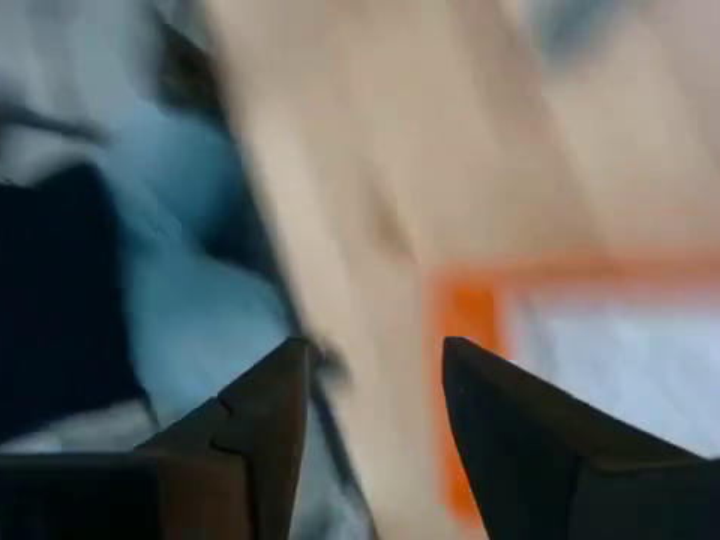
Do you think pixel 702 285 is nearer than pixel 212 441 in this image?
No

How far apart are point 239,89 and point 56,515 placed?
0.343m

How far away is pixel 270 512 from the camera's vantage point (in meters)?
0.069

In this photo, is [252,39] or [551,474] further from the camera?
[252,39]

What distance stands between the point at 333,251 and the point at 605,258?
153 mm

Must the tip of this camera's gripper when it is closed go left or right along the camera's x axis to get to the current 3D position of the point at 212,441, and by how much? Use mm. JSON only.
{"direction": "left", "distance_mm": 22}

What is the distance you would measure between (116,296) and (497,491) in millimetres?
708

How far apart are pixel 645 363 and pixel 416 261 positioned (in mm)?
120

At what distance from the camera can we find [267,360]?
0.300ft

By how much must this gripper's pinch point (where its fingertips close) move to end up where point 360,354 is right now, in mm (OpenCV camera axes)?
(-3, 34, 198)

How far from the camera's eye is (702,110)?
0.202m

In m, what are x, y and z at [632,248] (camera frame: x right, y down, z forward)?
(0.119, -0.010, 0.220)

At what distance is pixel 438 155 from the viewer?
0.867 ft

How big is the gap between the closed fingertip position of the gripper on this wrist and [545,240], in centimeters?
16.0

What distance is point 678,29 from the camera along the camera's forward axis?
20.3cm

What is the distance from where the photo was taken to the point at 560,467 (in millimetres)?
63

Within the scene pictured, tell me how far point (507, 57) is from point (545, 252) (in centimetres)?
9.6

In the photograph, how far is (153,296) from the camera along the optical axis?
70.5 cm

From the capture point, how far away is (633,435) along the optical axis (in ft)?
0.213

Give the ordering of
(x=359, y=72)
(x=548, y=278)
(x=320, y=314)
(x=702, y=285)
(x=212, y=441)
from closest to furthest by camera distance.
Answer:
(x=212, y=441), (x=702, y=285), (x=548, y=278), (x=359, y=72), (x=320, y=314)

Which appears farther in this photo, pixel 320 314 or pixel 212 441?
pixel 320 314

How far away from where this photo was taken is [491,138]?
248mm

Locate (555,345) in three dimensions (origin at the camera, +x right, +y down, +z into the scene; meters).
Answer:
(0.095, 0.037, 0.243)

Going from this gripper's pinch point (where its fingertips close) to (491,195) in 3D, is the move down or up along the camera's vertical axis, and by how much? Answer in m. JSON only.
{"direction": "up", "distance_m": 0.057}

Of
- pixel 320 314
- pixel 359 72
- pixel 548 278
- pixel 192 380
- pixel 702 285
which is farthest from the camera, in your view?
pixel 192 380

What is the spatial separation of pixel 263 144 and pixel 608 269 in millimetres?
225

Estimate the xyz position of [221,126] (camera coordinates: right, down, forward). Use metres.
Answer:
(-0.102, -0.105, 0.349)
